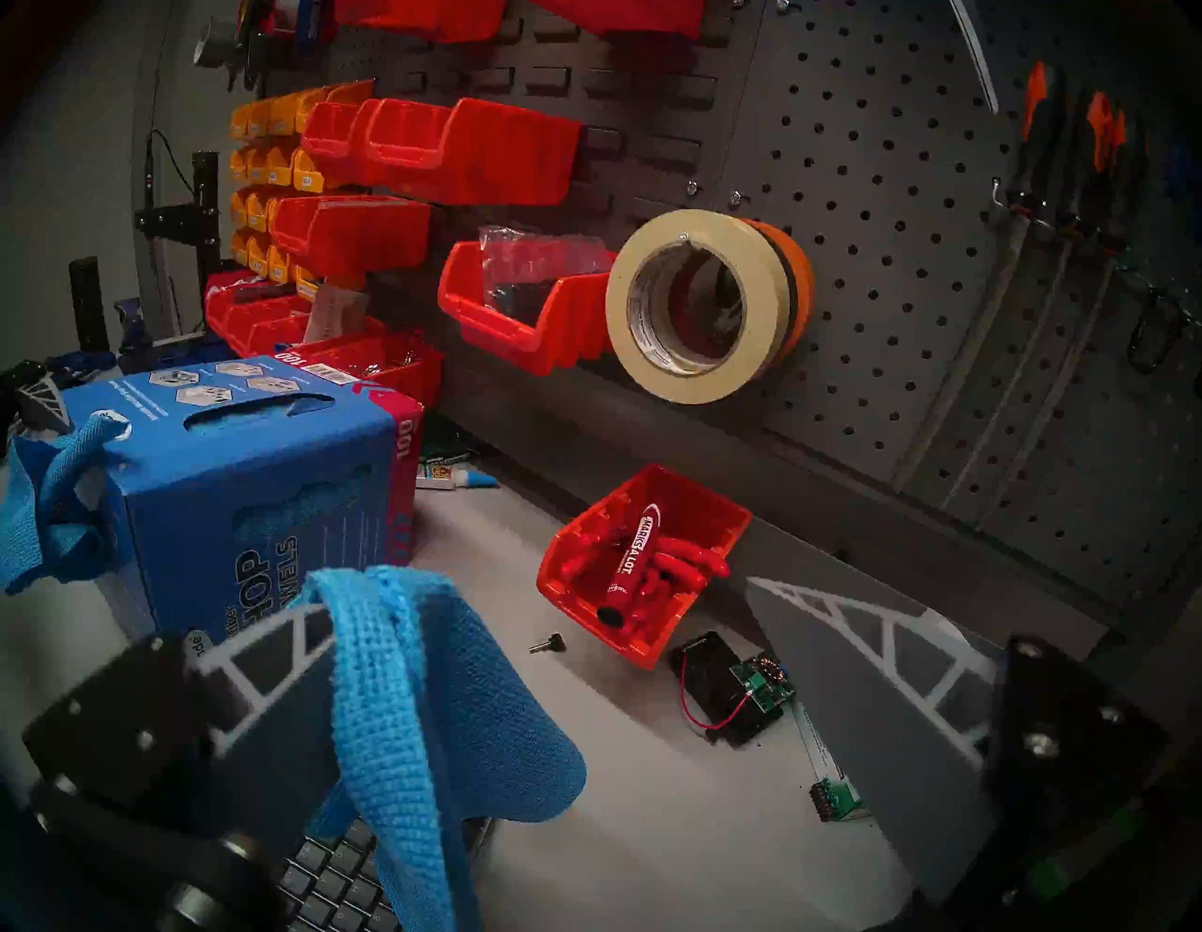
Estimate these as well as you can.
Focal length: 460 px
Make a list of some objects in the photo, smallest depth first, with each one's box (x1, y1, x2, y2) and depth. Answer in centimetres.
1. blue shop towel box: [63, 357, 423, 652], 25.5 cm
2. red plastic bin: [535, 0, 705, 39], 29.7 cm
3. masking tape roll: [607, 210, 791, 404], 30.5 cm
4. red marker: [597, 503, 662, 628], 31.3 cm
5. red plastic bin: [439, 241, 612, 376], 31.4 cm
6. green circuit board: [730, 651, 795, 712], 36.0 cm
7. red plastic bin: [537, 464, 752, 669], 41.3 cm
8. red plastic bin: [273, 194, 430, 277], 43.9 cm
9. red plastic bin: [276, 328, 443, 407], 54.2 cm
10. yellow plastic bin: [267, 145, 297, 186], 58.5 cm

